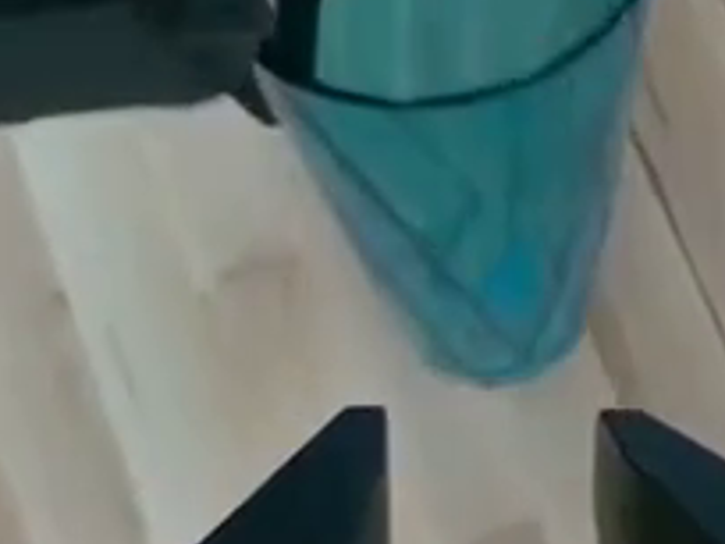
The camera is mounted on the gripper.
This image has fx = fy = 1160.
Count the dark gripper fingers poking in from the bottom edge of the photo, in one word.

Two

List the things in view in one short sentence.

There is a see-through teal cup-shaped object with a dark rim, a dark object at the top left, dark gripper fingers and a pale wood-plank surface.

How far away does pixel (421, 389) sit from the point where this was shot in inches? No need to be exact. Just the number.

17

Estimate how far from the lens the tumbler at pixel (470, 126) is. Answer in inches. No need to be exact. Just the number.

8

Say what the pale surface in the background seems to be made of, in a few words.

Light wooden planks

